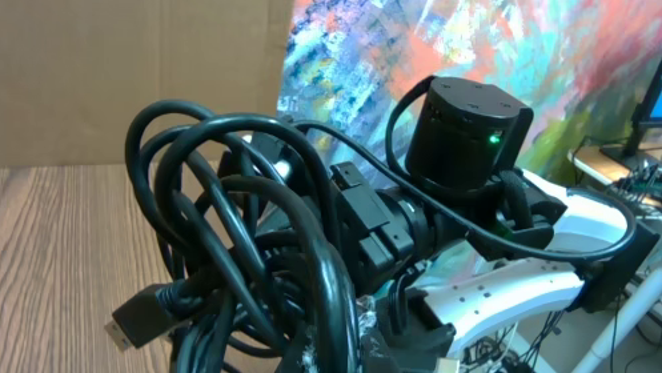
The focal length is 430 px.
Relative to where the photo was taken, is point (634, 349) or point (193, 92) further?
point (634, 349)

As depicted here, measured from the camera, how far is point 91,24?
647 mm

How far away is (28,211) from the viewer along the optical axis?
0.646 meters

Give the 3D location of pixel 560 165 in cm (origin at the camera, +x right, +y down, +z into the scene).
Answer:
(74.4, -6.7, 137.0)

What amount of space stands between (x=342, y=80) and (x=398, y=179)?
2.138 ft

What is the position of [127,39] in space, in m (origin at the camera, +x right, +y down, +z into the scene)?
(-0.312, -0.226, 0.678)

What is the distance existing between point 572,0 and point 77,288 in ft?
3.768

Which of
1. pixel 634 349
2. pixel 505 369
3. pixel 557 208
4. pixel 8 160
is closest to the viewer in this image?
pixel 557 208

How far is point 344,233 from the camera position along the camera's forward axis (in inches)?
9.00

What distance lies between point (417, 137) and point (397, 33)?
0.675 meters

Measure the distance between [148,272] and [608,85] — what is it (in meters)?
1.306

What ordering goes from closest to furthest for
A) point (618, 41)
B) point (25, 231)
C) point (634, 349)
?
1. point (25, 231)
2. point (618, 41)
3. point (634, 349)

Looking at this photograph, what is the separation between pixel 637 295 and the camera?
1.263 m

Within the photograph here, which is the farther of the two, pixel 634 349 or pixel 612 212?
pixel 634 349

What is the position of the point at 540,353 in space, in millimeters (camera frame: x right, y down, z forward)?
(819, 654, 1642)

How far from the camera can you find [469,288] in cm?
44.0

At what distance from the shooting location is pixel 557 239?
394 mm

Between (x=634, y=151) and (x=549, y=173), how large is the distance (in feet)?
0.837

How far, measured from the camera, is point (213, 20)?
2.338 feet

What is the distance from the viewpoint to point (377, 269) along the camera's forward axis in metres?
0.208

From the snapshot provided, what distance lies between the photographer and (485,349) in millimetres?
1634

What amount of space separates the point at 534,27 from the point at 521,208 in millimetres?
877

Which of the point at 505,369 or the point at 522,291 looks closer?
the point at 522,291
